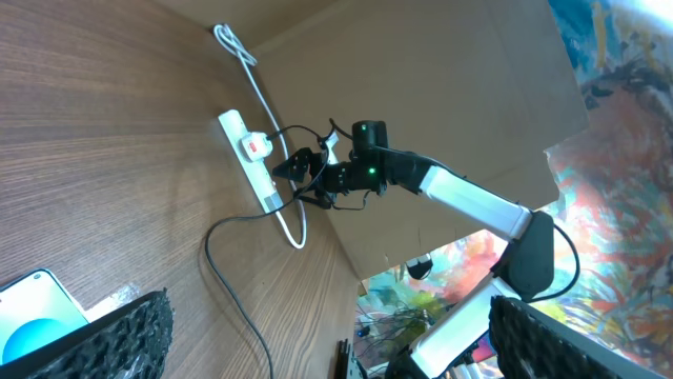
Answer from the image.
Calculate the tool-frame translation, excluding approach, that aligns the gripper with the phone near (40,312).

7.7 inches left / 3.9 inches down

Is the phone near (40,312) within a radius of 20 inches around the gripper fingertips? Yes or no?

yes

